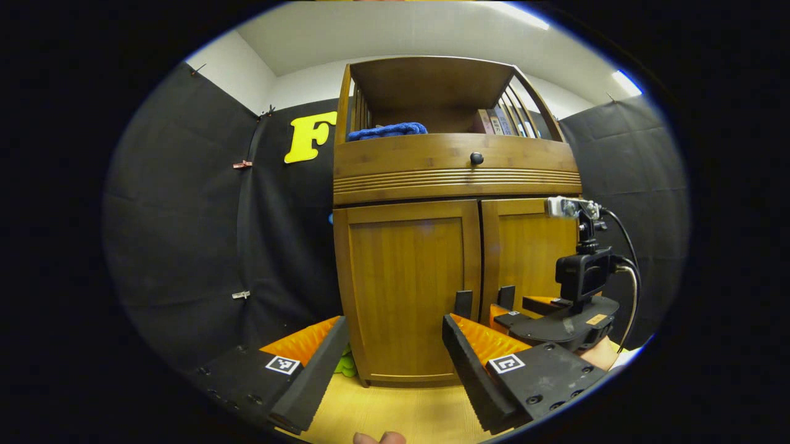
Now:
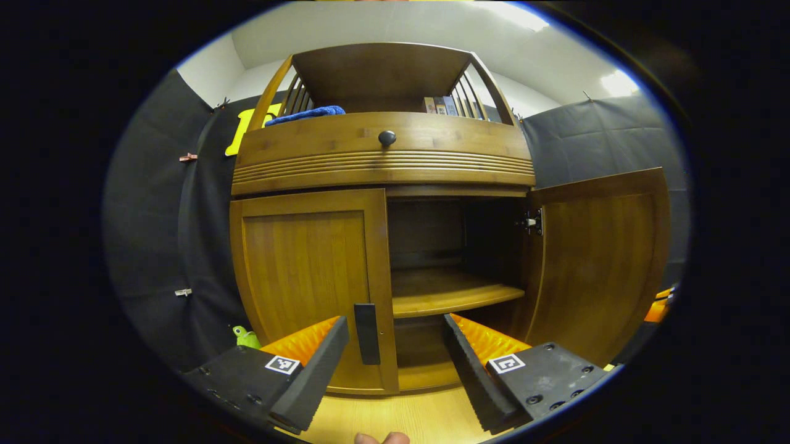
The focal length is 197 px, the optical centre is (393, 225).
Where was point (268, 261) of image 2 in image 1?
[375, 261]
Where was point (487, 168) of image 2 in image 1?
[548, 181]
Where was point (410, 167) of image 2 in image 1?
[494, 182]
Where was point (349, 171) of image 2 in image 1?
[448, 185]
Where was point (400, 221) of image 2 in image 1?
hidden
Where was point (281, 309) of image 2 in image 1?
[383, 302]
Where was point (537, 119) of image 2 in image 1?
[572, 121]
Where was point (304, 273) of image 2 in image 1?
[411, 270]
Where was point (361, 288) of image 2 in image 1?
[458, 280]
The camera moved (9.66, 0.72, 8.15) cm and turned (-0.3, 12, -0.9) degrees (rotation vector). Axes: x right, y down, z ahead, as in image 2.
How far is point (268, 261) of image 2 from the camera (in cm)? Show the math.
Match in image 1: (375, 261)
Lens distortion: too large to triangulate
Depth by eye ≈ 27.9 cm
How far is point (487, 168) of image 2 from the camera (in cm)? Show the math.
Match in image 1: (548, 181)
Lens distortion: too large to triangulate
Depth by eye ≈ 29.4 cm
